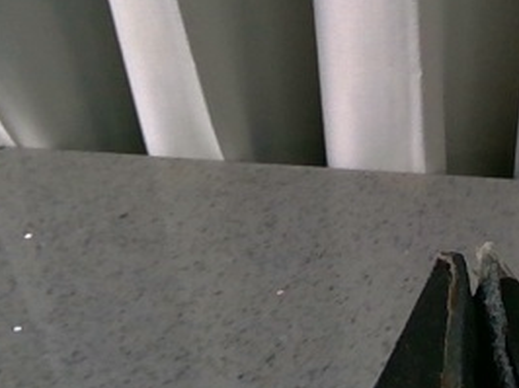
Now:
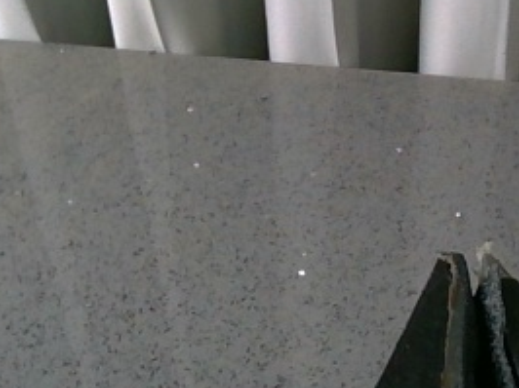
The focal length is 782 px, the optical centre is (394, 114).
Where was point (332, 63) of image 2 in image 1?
[215, 156]
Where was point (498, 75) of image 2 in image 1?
[417, 167]
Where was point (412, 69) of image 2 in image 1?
[317, 162]
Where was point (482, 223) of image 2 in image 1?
out of view
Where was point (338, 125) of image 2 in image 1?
[210, 253]
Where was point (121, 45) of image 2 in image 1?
out of view
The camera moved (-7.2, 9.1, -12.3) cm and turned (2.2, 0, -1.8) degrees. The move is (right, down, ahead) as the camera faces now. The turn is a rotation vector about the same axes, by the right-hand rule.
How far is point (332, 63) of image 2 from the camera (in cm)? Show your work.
In image 1: (215, 156)
Lens distortion: small
Corrected for the turn = (215, 156) rotated by (-2.2, 0, 1.8) degrees = (213, 181)
Parallax in x = 213 − 332 = -119 px
Pixels from centre = 213 − 394 = -181 px
Depth = (focal length × move right − pixels from centre × move ahead) / parallax = (782 × (-7.2) − (-181) × (-12.3)) / (-119) = (-5630.4 − 2226.3) / (-119) = -7856.7 / (-119) = 66.0 cm
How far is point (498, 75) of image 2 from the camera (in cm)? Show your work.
In image 1: (417, 167)
Lens distortion: small
Corrected for the turn = (417, 167) rotated by (-2.2, 0, 1.8) degrees = (415, 198)
Parallax in y = 198 − 75 = 123 px
Pixels from centre = 198 − 114 = 84 px
Depth = (focal length × move down − pixels from centre × move ahead) / parallax = (782 × 9.1 − 84 × (-12.3)) / 123 = (7116.2 − (-1033.2)) / 123 = 8149.4 / 123 = 66.3 cm
